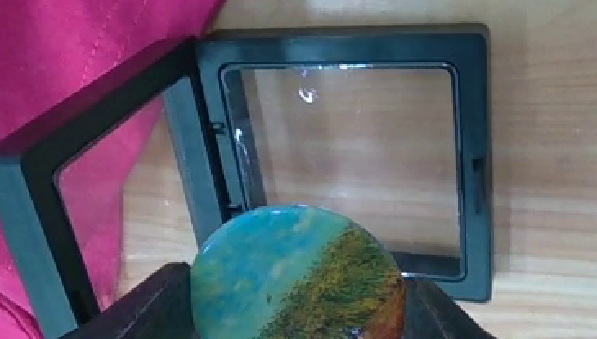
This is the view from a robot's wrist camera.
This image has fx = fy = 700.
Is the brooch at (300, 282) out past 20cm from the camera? Nope
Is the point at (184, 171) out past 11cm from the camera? Yep
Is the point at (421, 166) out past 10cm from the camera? Yep
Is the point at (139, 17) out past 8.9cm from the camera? Yep
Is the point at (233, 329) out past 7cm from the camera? Yep
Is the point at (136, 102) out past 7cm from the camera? Yep
